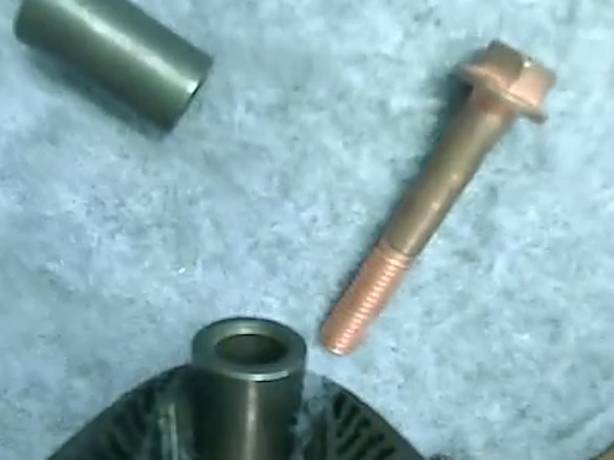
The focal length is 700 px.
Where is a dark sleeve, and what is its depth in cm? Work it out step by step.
Pixel: (247, 432)
Endpoints: (188, 427), (295, 437)
Apparent span = sqrt((295 - 188)**2 + (437 - 427)**2) = 107 px
Real span ~ 1.8 cm
Distance from the camera = focal length * real span / apparent span = 700 * 1.8 / 107 = 11.8 cm
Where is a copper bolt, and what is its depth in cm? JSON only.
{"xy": [436, 193], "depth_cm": 14.6}
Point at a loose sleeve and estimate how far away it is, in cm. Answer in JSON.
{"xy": [114, 45], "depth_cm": 13.1}
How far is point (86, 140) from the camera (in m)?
0.153
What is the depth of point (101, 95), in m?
0.149
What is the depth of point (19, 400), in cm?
17.6
